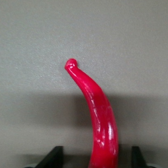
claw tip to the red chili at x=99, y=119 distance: 5 cm.
